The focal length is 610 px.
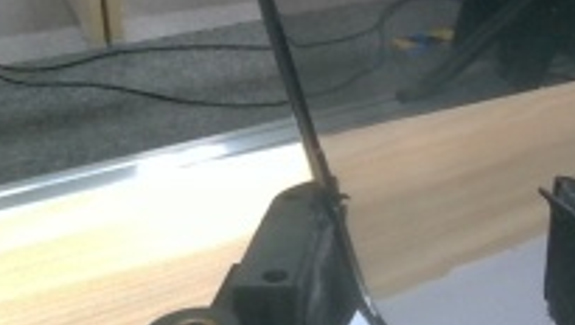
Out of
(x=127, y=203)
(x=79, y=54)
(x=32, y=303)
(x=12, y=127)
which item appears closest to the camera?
(x=32, y=303)

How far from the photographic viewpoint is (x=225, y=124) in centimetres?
127.1

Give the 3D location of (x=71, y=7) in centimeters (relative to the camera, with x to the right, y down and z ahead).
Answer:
(-46.8, -34.2, 144.6)

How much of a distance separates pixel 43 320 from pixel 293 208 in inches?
5.98

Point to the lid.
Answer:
(573, 23)

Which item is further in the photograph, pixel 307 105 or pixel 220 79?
pixel 220 79

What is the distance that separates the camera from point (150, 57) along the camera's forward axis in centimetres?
139.1

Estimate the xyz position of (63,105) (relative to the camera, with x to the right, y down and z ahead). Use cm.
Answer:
(-42.1, -10.8, 124.8)

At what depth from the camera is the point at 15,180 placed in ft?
3.621

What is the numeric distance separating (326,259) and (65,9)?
59.15 inches

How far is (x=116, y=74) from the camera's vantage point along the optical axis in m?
1.335

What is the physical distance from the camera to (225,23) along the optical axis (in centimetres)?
152.1

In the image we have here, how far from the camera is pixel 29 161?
1.140 m

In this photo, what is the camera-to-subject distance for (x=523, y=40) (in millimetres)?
152

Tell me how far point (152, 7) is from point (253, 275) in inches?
60.02

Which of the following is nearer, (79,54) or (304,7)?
(304,7)

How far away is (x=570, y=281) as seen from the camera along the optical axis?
8.7 centimetres

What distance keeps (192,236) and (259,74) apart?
3.878 ft
